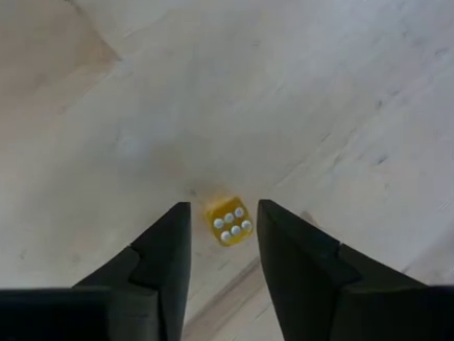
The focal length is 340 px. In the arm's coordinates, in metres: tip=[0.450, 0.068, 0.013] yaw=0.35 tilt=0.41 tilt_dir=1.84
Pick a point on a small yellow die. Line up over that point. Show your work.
Small yellow die: pixel (227, 222)
Spot straight below the gripper: (225, 215)
Error right in the picture ~ 0.000 m
Error up in the picture ~ -0.003 m
Picture right, in the arm's axes = (cos(yaw), sin(yaw)) = (cos(0.35), sin(0.35)) = (0.939, 0.343)
Picture up, in the arm's axes = (-sin(yaw), cos(yaw)) = (-0.343, 0.939)
Move = error right * picture right + error up * picture up = 0.000 * (0.939, 0.343) + (-0.003) * (-0.343, 0.939) = (0.001, -0.003) m
Goal = tip + move = (0.450, 0.068) + (0.001, -0.003) = (0.451, 0.065) m
Distance to move = sqrt(0.001**2 + (-0.003)**2) = 0.003 m
Lined up before the move (within 0.02 m)? 0.003 < 0.02, so yes
